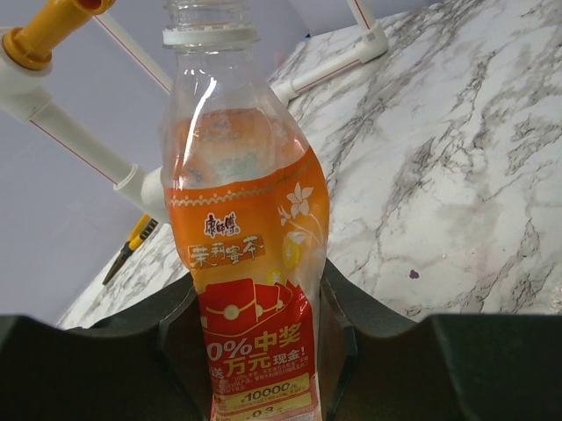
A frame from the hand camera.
Question: Along the viewing direction, how far away is the spot at pixel (471,38)?
[A] 25.6 centimetres [B] 45.2 centimetres
Answer: [B]

Question: Is the camera closer to the spot at pixel (352,67) than to the spot at pixel (315,39)?
[A] No [B] Yes
Answer: [B]

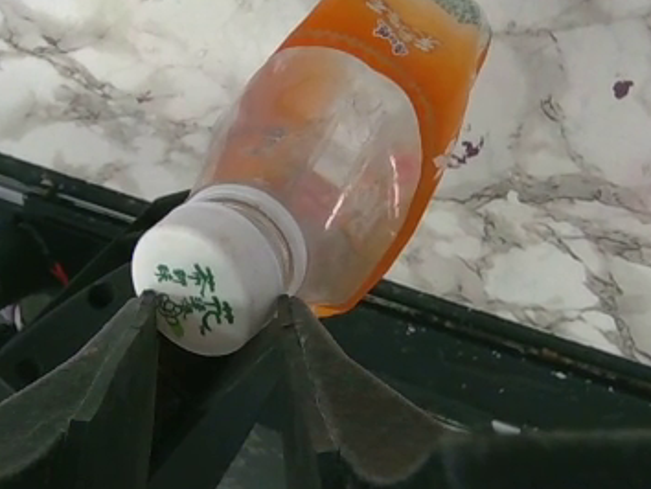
Question: Along the viewing direction, how far away is the spot at pixel (212,438)?
[A] 220.9 centimetres [B] 23.9 centimetres [C] 50.1 centimetres [D] 105.2 centimetres
Answer: [B]

Question: Is the camera closer to the spot at pixel (179,488) than to the spot at pixel (308,339)?
[A] No [B] Yes
Answer: [A]

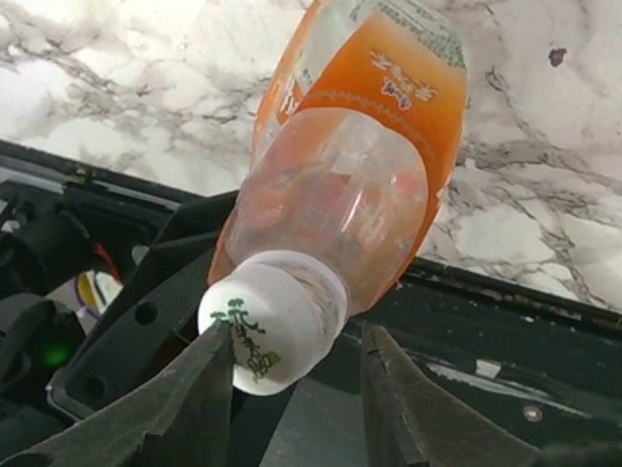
Question: Along the viewing direction, how far away is the spot at pixel (538,327)?
[A] 13.2 centimetres [B] 39.6 centimetres [C] 22.9 centimetres [D] 7.6 centimetres
Answer: [B]

Question: Is the camera closer to the spot at pixel (220,319) than to the spot at pixel (62,103)?
[A] No [B] Yes
Answer: [B]

